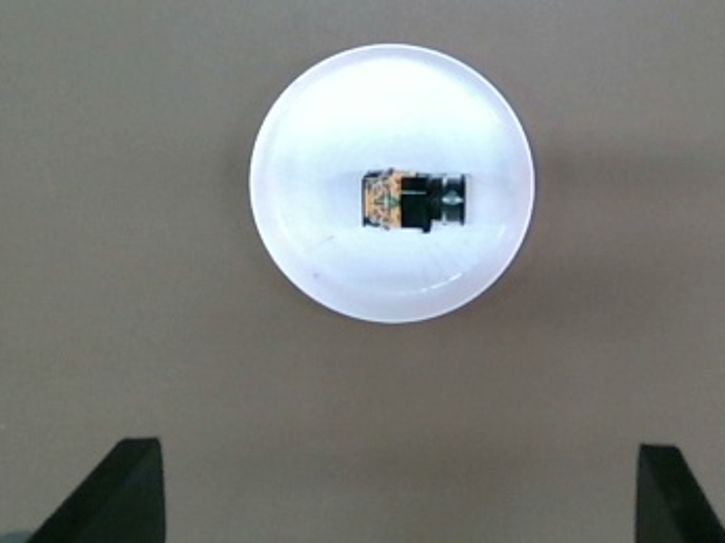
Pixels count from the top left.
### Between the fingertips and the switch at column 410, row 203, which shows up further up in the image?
the switch at column 410, row 203

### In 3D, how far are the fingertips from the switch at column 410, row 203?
about 36 cm

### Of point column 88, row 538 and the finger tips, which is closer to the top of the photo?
the finger tips

